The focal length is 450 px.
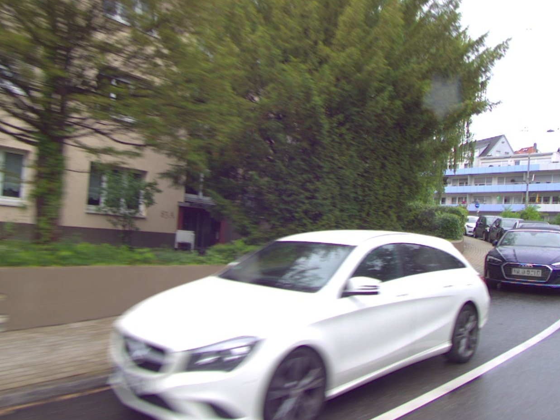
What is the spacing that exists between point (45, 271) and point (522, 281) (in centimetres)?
949

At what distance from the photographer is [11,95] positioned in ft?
17.6

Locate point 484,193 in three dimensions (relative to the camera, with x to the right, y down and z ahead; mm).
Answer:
(31251, -2386, 70901)

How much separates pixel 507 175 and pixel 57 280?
73.4 meters

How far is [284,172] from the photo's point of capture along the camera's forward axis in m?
8.89

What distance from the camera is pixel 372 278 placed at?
4.88m

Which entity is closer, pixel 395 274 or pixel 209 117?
pixel 395 274

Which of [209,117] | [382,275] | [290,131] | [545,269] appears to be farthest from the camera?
[545,269]

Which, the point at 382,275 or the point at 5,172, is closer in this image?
the point at 382,275

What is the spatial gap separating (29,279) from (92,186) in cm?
837

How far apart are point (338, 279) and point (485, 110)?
7664 millimetres

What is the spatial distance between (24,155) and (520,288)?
12560 millimetres

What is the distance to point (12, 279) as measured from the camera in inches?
199

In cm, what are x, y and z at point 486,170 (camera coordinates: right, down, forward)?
(3086, -572, 6945)

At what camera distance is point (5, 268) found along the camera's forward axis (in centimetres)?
500

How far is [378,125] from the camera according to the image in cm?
966

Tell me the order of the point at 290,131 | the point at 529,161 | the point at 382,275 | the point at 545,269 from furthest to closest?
the point at 529,161
the point at 545,269
the point at 290,131
the point at 382,275

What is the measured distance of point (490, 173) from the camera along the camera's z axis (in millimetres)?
70525

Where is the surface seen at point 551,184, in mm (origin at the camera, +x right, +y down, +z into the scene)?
(36781, -3263, 63407)

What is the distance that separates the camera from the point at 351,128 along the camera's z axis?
9.05 meters

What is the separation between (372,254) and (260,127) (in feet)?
21.6

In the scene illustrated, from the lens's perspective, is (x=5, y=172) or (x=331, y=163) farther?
(x=331, y=163)

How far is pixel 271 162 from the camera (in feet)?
29.5
